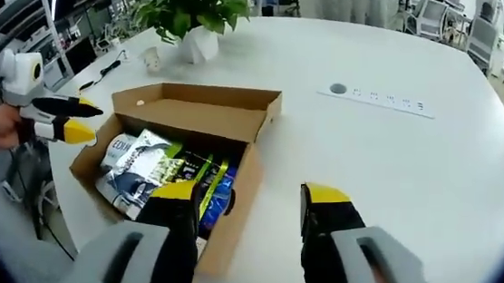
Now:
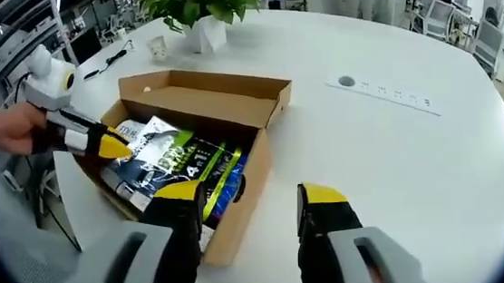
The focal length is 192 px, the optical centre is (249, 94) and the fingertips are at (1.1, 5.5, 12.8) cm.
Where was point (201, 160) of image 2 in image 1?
[189, 172]
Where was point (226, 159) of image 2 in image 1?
[213, 171]
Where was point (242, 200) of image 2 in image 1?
[232, 213]
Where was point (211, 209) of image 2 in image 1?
[200, 221]
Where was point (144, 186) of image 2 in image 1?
[137, 198]
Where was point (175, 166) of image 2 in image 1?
[165, 178]
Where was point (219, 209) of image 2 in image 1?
[211, 221]
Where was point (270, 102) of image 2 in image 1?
[260, 113]
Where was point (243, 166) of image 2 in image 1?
[233, 179]
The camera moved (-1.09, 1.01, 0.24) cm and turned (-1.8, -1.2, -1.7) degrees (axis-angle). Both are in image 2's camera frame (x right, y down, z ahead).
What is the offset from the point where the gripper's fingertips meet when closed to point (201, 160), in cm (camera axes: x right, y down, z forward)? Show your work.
Match in image 1: (189, 172)
Lens distortion: small
Without the rotation = (189, 172) rotated by (1.8, 1.2, 1.7) degrees = (192, 163)
Disparity in x = 192 - 201 = -9 px, too small to triangulate
Depth ≈ 22.1 cm
Right of the camera ≈ -5.9 cm
Down from the camera ≈ 8.1 cm
Offset = (right, down, depth) - fingertips = (-5.9, 8.1, 22.1) - (1.1, 5.5, 12.8) = (-7.0, 2.6, 9.3) cm
Would closing now pinch that exact spot? no
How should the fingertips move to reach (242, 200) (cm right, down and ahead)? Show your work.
Match in image 1: (232, 213)
Lens distortion: too large to triangulate
Depth ≈ 16.7 cm
Right of the camera ≈ -0.6 cm
Down from the camera ≈ 10.3 cm
Offset = (right, down, depth) - fingertips = (-0.6, 10.3, 16.7) - (1.1, 5.5, 12.8) = (-1.7, 4.8, 3.9) cm
Would closing now pinch that exact spot? no
